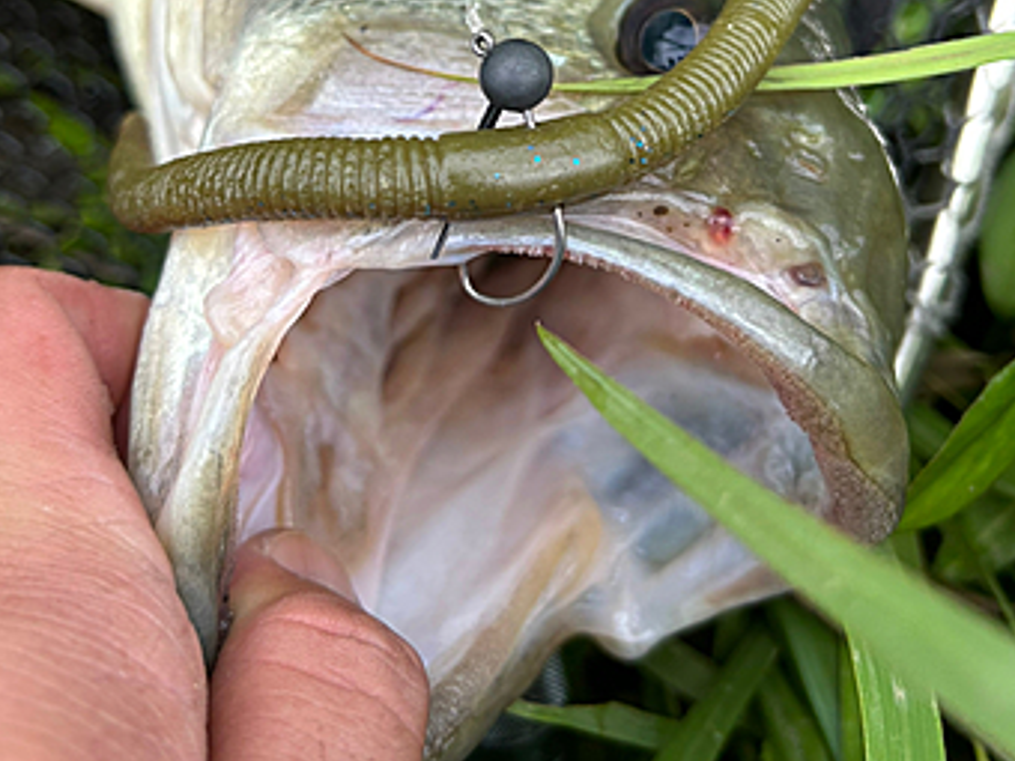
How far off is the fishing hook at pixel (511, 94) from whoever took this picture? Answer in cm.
23.9cm or so.
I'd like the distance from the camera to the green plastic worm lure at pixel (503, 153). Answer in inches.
9.1in or so.
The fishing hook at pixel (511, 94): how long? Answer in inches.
around 1.3in
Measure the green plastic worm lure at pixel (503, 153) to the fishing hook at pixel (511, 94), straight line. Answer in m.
approx 0.011m
